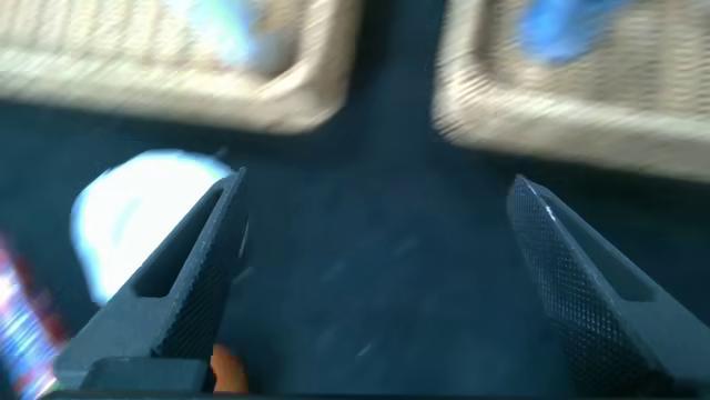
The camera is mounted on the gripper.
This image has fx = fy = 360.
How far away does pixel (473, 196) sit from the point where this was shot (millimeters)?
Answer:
The camera is 237 millimeters from pixel (473, 196).
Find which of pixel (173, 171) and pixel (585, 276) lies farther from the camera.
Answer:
Pixel (173, 171), I'd say.
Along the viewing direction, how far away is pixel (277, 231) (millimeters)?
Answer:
257 millimeters.
